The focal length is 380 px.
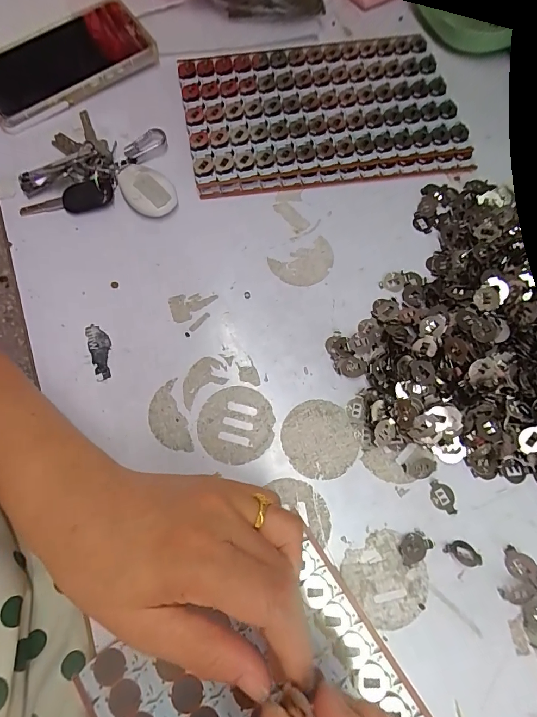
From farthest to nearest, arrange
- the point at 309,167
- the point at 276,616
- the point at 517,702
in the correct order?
the point at 309,167
the point at 517,702
the point at 276,616

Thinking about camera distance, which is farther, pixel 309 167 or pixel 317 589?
pixel 309 167

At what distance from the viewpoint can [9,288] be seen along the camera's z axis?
117.3 cm

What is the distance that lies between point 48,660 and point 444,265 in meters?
0.394

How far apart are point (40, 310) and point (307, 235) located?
0.729 ft

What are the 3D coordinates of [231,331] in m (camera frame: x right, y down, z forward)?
(-0.029, -0.021, 0.296)

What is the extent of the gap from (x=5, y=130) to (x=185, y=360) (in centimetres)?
29.1

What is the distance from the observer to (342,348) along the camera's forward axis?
0.290m

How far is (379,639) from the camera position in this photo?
0.758 ft

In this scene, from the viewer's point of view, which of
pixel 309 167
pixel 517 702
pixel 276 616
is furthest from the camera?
pixel 309 167

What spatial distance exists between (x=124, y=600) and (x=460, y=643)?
0.203 metres

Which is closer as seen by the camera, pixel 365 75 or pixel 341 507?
pixel 341 507

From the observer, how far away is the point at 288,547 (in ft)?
0.635

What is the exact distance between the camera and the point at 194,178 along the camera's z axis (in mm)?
329

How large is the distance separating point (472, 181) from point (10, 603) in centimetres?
46.0

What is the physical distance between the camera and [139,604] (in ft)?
0.522

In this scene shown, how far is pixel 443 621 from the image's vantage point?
0.773 ft

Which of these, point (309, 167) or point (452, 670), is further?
point (309, 167)

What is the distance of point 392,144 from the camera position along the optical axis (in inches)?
13.40

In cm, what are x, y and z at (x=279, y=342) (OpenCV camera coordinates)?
(0.8, -1.2, 29.3)

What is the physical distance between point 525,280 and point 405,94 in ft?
0.692

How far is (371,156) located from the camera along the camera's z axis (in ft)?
1.108

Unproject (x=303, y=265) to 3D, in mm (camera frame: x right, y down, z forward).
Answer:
(29, -76, 315)
